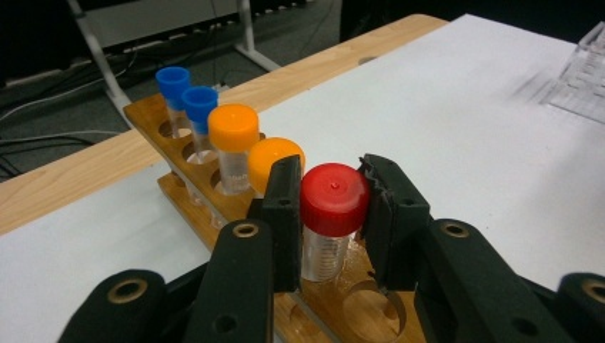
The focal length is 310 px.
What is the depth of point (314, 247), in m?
0.09
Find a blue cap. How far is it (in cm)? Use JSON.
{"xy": [200, 96], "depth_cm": 15.1}
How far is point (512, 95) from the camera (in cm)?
37.5
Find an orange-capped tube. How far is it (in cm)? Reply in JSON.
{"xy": [234, 117], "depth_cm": 12.7}
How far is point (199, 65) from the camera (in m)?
1.71
